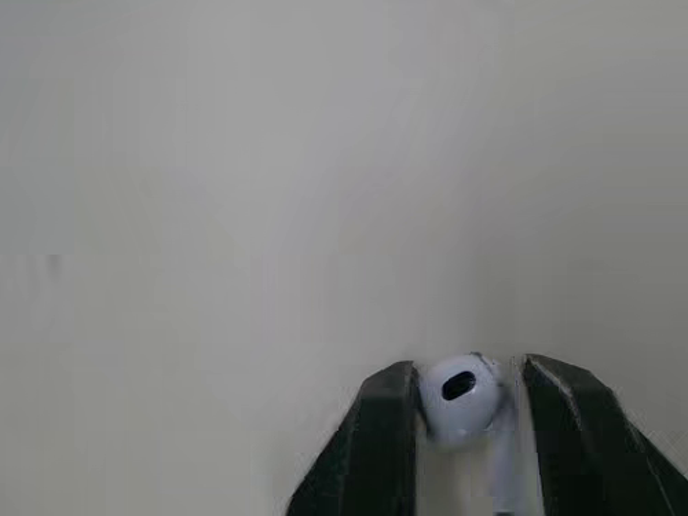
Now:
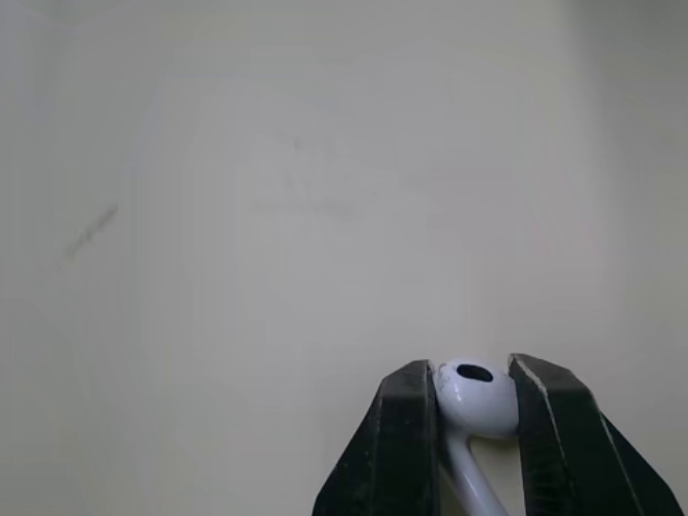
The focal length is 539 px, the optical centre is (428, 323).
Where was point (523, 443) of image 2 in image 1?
on the gripper
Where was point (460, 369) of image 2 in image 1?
moved
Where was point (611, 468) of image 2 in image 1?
on the gripper
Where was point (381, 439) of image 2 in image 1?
on the gripper
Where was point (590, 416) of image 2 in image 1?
on the gripper
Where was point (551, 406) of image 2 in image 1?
on the gripper
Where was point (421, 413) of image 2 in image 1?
on the gripper
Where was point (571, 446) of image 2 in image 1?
on the gripper
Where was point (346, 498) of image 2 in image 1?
on the gripper
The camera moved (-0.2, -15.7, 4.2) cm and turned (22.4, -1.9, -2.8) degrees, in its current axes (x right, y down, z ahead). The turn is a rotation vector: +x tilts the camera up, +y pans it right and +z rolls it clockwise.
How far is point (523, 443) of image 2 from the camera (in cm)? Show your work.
In image 1: it moves with the camera, so can't triangulate
Estimated depth ≈ 8.4 cm
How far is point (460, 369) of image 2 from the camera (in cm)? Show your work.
In image 1: it moved, so can't triangulate
Estimated depth ≈ 9.9 cm
